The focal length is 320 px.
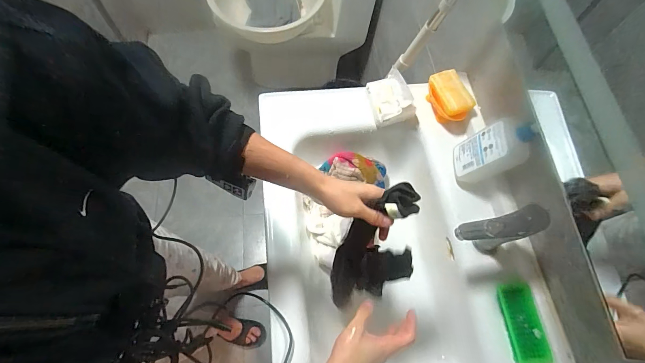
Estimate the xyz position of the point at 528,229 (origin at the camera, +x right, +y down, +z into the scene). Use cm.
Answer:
(31.1, 7.2, 47.9)

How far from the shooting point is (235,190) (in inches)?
18.24

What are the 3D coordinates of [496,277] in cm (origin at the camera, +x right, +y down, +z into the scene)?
(32.9, 18.2, 60.0)

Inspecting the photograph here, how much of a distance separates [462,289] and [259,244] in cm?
91.8

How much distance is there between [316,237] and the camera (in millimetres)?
685

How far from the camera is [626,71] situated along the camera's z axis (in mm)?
1497

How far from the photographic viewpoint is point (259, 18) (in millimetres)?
1364

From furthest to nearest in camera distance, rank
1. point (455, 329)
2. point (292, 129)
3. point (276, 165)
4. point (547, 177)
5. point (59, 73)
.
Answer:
point (292, 129)
point (455, 329)
point (547, 177)
point (276, 165)
point (59, 73)

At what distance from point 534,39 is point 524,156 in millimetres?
232

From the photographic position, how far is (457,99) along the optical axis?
27.21 inches

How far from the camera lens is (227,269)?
1159 mm

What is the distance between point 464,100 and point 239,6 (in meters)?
1.096

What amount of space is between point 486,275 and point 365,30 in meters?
1.126

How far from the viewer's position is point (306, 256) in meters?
0.667

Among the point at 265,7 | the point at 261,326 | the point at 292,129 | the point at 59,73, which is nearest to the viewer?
the point at 59,73

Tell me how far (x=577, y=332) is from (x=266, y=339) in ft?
3.301

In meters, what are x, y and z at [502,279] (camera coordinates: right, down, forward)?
(0.336, 0.184, 0.592)

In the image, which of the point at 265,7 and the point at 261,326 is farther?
the point at 265,7

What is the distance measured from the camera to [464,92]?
69.4cm

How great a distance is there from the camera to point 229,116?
0.415 meters

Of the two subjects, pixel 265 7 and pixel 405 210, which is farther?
pixel 265 7

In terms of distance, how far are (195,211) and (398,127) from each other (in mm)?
1052

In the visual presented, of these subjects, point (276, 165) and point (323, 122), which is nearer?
point (276, 165)
